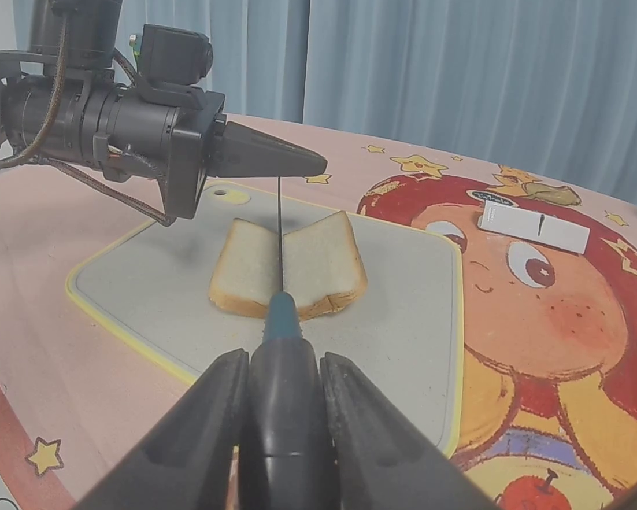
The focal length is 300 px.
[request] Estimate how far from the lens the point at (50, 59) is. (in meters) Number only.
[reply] 0.101
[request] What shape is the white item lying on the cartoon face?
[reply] It is a long, thin rectangular block.
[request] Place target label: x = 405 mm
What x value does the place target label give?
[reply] 405 mm
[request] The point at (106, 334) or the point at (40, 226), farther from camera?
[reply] point at (40, 226)
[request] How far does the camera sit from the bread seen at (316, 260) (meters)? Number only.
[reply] 0.194
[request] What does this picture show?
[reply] A robot gripper holds a knife over bread on a cutting board, with another robot arm nearby and a colourful cartoon tablecloth underneath.
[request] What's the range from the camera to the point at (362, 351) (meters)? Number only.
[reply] 0.165
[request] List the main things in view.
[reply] Robot arm, gripper, knife, bread, cutting board, white block, cartoon tablecloth, curtain
